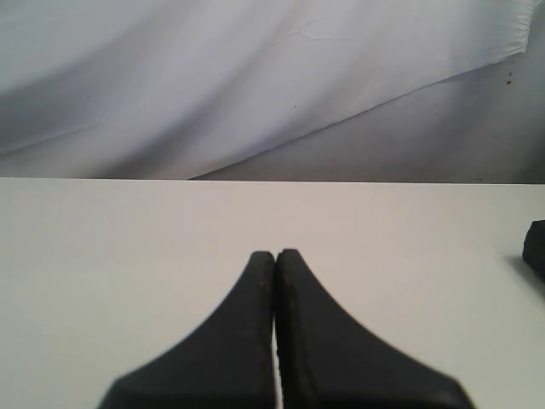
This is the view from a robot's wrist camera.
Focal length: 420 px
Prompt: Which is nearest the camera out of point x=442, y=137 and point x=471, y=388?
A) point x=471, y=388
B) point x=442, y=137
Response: A) point x=471, y=388

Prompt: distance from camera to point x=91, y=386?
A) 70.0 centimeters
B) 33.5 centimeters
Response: B) 33.5 centimeters

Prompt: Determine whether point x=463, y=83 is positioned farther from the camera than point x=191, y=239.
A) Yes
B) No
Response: A) Yes

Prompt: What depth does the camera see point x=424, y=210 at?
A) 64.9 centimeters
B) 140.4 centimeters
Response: A) 64.9 centimeters

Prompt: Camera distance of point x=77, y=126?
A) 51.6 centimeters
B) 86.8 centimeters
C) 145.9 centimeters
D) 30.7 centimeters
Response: B) 86.8 centimeters

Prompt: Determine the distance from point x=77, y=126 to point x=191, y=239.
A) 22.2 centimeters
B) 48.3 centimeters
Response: B) 48.3 centimeters

